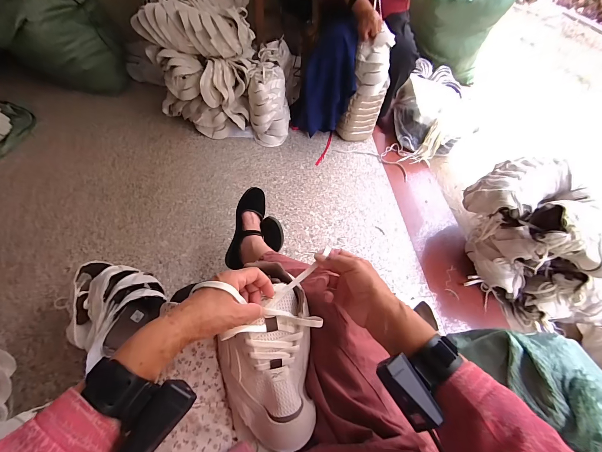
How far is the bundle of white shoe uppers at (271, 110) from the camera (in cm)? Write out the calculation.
Endpoints: (265, 62), (271, 147)
Physical size: about 39.0 cm
Size in the image = sqrt((271 - 265)^2 + (147 - 62)^2) = 85 px
Focal length: about 280 px
Distance from the camera = focal length * physical size / size in the image = 280 * 39.0 / 85 = 128.5 cm
